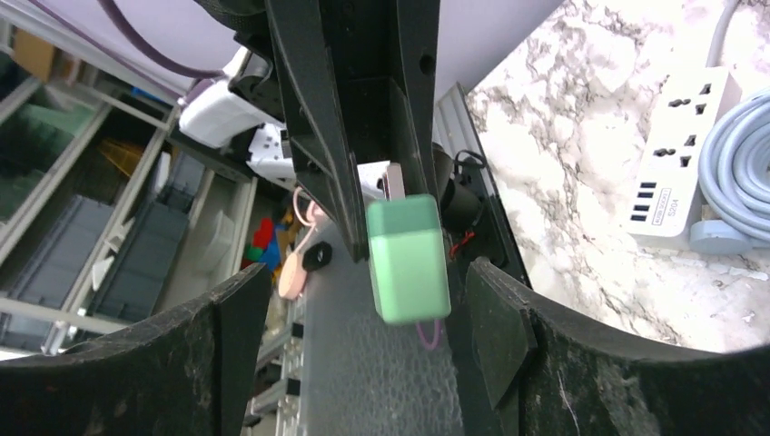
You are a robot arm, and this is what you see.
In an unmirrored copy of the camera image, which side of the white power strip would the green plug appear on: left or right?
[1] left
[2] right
[1]
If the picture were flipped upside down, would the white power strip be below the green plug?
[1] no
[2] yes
[2]
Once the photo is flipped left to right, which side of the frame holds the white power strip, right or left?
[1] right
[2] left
[2]
